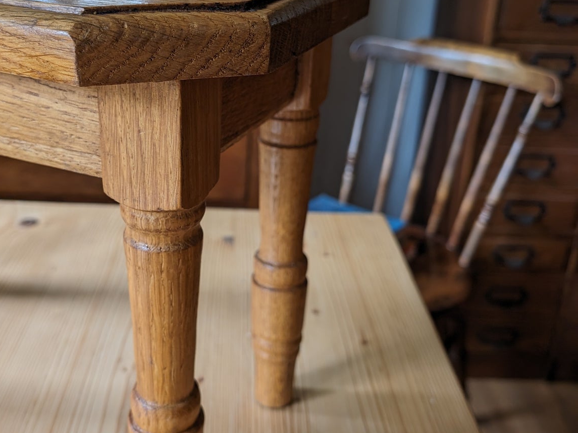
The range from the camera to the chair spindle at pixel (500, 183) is 166 cm.
